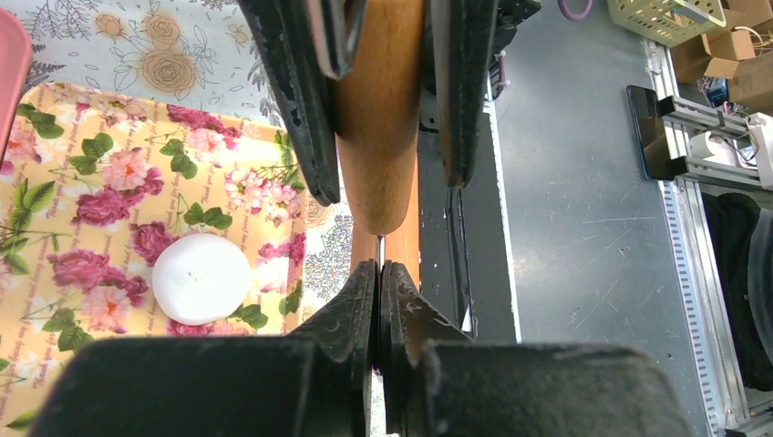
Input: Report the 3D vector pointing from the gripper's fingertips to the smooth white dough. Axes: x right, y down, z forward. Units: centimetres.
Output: (-13.2, 2.0, 13.4)
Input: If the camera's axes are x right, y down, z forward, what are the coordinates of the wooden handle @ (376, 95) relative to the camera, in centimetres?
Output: (-0.3, -2.8, 8.6)
